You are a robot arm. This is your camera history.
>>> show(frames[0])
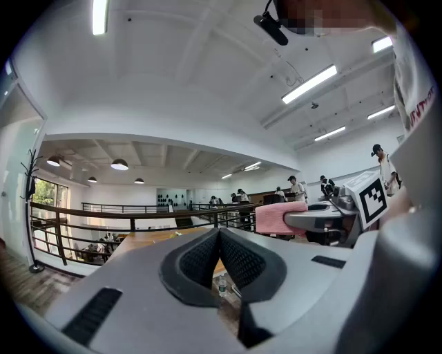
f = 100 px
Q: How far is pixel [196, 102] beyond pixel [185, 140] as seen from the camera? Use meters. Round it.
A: 0.4 meters
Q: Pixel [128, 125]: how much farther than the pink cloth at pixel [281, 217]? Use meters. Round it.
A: 1.0 meters
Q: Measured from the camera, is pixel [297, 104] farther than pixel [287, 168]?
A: no
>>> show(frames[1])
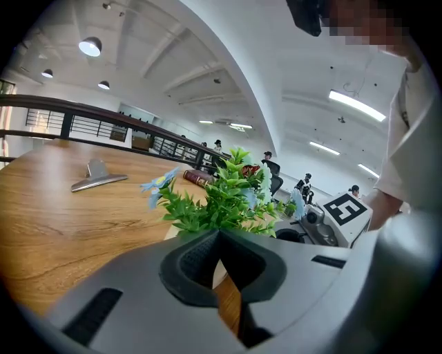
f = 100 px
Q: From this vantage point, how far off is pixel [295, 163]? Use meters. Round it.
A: 4.4 meters
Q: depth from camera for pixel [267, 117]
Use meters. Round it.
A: 2.1 meters
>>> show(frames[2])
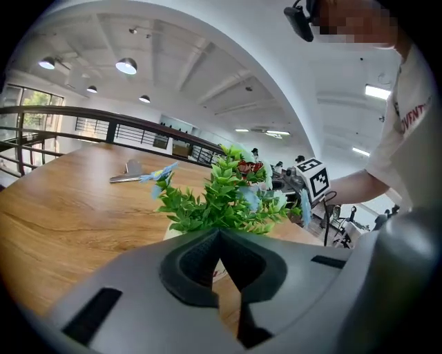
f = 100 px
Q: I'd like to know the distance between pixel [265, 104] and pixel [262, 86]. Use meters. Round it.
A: 0.8 meters
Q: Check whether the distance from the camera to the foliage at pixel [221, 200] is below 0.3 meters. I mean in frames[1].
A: yes
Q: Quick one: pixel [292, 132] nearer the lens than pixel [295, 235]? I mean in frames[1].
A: no
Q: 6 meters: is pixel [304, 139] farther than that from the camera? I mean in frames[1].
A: no
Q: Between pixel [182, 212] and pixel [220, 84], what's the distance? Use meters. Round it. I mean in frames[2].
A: 4.8 meters
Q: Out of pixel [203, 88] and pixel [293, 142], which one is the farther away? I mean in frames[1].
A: pixel [293, 142]
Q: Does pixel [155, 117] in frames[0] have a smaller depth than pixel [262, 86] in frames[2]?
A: yes
